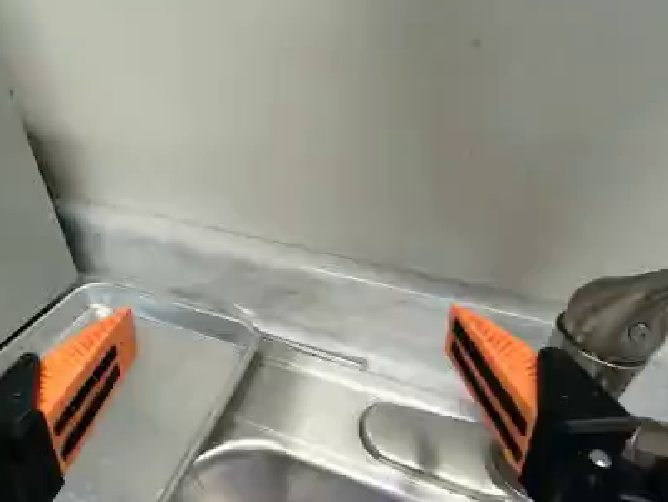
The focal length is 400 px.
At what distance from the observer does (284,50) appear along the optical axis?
309 mm

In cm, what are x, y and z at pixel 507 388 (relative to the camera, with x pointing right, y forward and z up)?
(5.6, 13.8, -4.4)

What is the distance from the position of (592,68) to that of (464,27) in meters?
0.087

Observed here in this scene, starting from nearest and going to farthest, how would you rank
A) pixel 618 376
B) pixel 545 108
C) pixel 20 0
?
pixel 618 376 → pixel 545 108 → pixel 20 0

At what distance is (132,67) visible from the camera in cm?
34.7

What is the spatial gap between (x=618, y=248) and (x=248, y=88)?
0.329m

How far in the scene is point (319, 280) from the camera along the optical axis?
407 mm

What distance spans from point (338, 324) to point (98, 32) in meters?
0.369

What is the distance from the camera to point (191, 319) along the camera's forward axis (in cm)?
43.3

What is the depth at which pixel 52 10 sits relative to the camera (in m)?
0.331

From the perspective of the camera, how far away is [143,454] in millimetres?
326

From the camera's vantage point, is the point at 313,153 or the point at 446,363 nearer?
the point at 313,153

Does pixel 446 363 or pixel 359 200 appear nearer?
pixel 359 200

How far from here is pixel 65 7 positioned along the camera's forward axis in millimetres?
327

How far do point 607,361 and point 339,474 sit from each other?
0.708 ft

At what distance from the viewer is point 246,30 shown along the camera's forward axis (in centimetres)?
30.6

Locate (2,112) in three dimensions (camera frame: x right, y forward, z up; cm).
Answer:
(-29.1, 31.0, 12.1)

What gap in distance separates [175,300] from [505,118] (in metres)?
0.380

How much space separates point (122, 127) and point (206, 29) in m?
0.150

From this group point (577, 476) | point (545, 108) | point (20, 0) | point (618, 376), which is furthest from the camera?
point (20, 0)

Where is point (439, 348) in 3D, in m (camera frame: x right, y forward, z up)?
(0.101, 0.408, -0.095)

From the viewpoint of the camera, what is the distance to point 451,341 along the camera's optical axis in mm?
187

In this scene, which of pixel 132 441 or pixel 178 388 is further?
pixel 178 388
